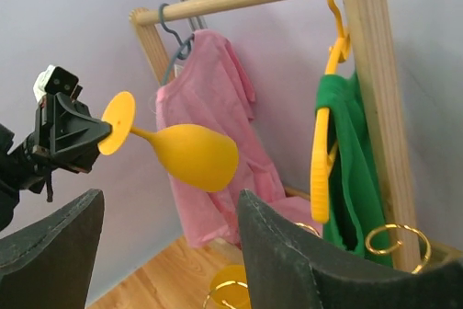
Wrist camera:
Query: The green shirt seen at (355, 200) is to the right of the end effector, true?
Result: yep
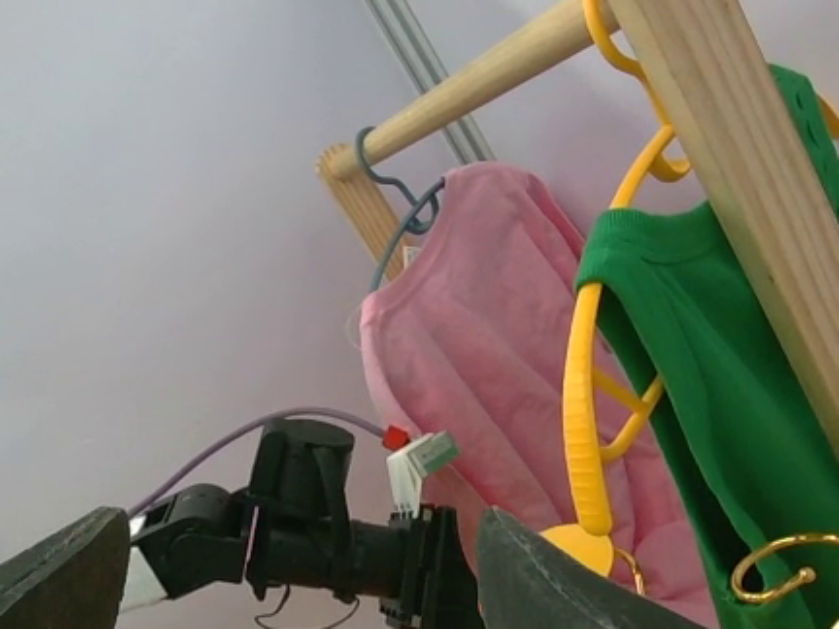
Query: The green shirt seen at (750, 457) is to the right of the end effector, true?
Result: yep
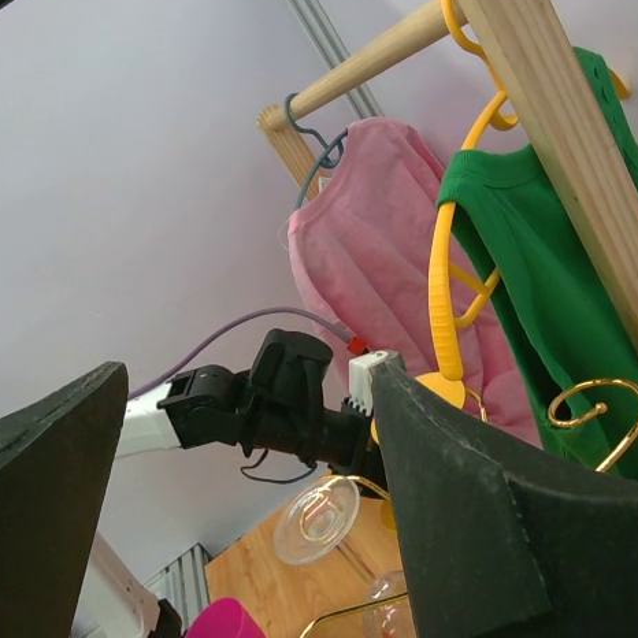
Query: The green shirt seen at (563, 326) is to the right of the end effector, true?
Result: yep
